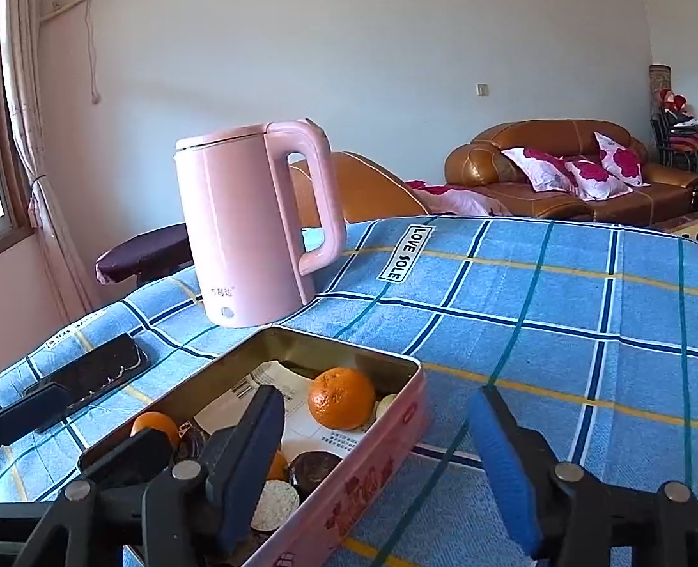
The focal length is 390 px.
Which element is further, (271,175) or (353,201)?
(353,201)

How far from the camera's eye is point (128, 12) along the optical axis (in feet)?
5.390

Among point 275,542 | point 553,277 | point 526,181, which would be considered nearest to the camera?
point 275,542

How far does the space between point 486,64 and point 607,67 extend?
1.517 meters

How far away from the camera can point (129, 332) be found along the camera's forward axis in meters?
0.423

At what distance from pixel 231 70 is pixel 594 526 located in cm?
244.4

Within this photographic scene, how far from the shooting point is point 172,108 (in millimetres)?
1958

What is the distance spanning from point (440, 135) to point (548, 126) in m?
0.857

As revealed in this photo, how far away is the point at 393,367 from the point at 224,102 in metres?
2.236

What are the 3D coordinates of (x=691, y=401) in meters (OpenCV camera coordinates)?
(0.246, 0.085, 0.193)

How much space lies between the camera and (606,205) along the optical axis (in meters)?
1.929

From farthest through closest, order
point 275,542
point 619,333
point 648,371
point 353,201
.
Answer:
point 353,201
point 619,333
point 648,371
point 275,542

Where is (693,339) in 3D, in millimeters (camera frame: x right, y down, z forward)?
(292, 47, 235)

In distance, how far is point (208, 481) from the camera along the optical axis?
7.8 cm

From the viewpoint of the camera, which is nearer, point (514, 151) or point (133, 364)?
point (133, 364)

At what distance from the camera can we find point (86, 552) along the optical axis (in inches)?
2.05

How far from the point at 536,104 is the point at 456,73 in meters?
0.769

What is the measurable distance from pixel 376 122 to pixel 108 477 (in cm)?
250.0

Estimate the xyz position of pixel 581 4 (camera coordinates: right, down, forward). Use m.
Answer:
(2.057, -2.573, 2.419)

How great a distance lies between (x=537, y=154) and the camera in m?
2.092

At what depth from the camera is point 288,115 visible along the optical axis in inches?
85.83

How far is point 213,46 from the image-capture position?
6.250 feet

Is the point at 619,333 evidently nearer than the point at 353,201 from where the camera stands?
Yes
